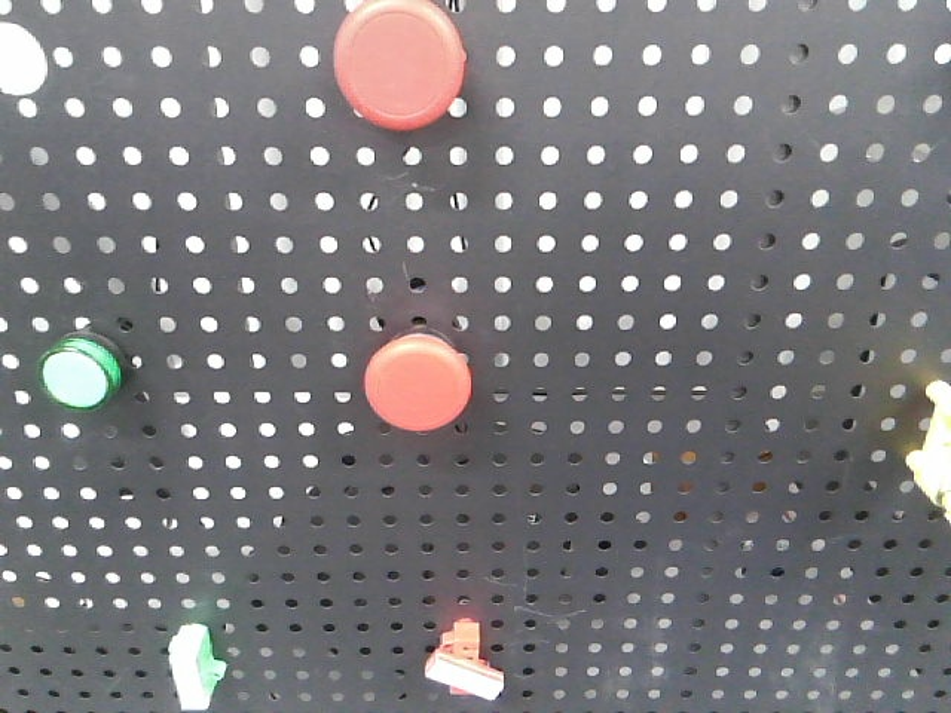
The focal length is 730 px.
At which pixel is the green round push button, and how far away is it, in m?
(80, 372), 0.272 m
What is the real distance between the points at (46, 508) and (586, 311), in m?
0.25
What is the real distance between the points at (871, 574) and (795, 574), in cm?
3.5
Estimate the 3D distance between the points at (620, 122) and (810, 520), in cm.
19.7
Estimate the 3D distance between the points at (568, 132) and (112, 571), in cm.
27.6
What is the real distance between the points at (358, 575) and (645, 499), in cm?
13.3
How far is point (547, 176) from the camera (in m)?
0.25
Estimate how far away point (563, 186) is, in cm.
25.5
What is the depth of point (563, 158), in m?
0.25
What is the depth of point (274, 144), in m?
0.25
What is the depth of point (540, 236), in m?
0.26
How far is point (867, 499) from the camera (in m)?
0.32
